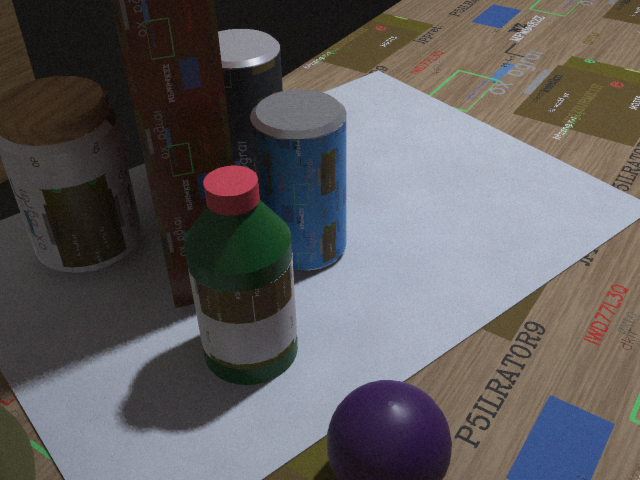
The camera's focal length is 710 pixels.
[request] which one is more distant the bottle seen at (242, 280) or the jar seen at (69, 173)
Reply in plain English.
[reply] The more distant is the jar.
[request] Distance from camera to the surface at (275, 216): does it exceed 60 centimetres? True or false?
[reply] False
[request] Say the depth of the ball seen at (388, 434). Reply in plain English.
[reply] Estimated at 35.1 centimetres.
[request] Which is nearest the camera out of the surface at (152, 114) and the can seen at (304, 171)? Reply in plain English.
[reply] Pretty sure it's the surface at (152, 114).
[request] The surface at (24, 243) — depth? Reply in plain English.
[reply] It's about 57.3 centimetres away.
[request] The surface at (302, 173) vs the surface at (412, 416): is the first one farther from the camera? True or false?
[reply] True
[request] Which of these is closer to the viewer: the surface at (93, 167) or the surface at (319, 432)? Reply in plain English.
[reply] The surface at (319, 432) is nearer the lens.
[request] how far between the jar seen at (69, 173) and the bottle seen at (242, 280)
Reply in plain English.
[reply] Looks like 16.6 centimetres.
